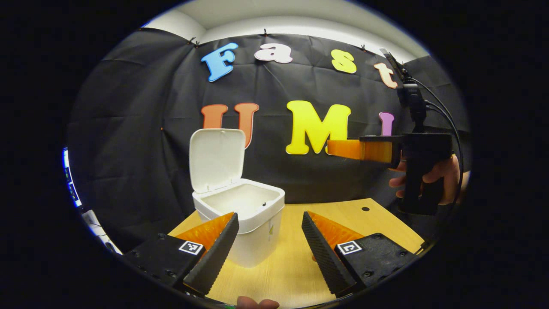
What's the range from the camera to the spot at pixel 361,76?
56 centimetres
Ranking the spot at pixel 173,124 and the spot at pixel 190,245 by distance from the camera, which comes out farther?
the spot at pixel 173,124
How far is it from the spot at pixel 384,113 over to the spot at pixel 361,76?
30 centimetres
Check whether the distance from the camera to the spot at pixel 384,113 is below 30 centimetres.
no
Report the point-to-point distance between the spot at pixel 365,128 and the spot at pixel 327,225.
74 centimetres
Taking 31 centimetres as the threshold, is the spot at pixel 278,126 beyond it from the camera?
yes
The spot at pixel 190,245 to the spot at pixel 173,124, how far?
81 centimetres
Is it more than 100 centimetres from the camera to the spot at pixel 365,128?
no
